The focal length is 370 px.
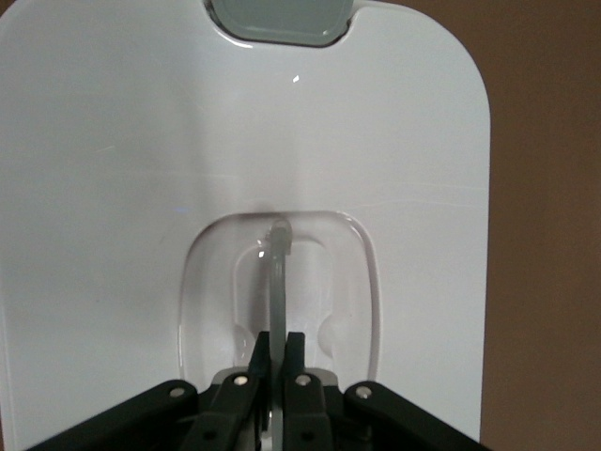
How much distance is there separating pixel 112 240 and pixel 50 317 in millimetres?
40

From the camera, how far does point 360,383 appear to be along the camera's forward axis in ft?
0.38

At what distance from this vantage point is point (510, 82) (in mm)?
369

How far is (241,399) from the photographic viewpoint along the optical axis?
107 mm

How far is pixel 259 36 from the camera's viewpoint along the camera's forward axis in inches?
6.00

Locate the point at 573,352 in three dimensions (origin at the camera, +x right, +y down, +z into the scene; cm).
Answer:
(31.8, 14.5, 42.5)

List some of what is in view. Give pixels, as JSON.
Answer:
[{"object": "clear handle", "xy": [279, 273]}]

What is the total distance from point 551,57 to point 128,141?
0.43 meters

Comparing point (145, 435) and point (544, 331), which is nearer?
point (145, 435)

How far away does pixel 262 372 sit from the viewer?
128 mm

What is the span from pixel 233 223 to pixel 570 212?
41.0 cm

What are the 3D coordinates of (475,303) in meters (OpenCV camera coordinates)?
(0.093, 0.040, 0.195)

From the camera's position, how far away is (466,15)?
35.0cm

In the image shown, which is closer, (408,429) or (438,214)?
(408,429)

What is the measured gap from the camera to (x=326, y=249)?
17.3 centimetres

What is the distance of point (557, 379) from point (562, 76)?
341 mm

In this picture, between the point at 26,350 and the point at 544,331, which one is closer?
the point at 26,350

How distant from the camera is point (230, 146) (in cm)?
15.7
